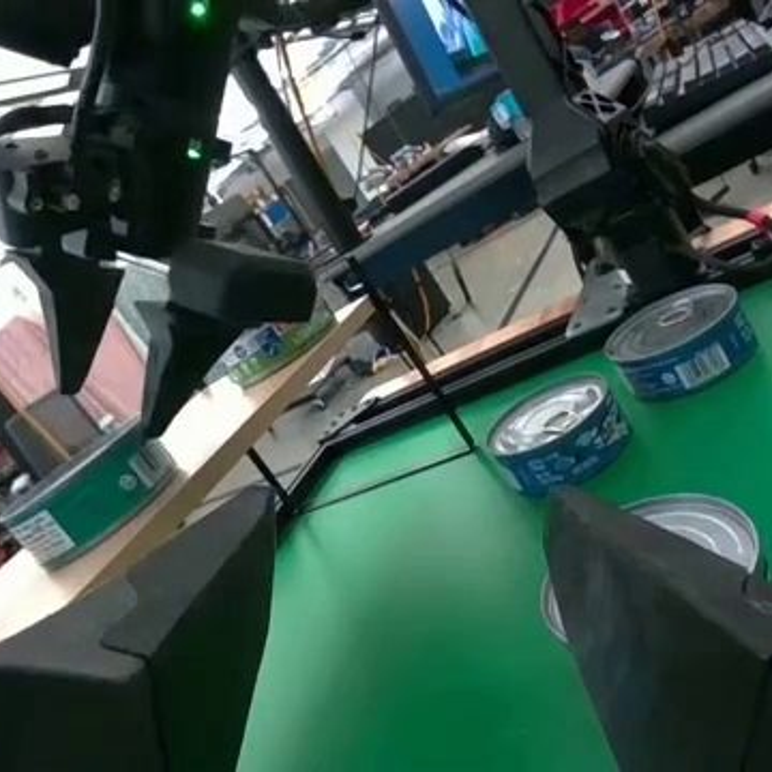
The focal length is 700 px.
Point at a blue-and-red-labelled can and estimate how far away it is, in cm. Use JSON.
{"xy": [560, 436], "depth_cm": 40.6}
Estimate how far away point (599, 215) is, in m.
0.52
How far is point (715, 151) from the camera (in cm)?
74.7
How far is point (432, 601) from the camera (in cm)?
39.9
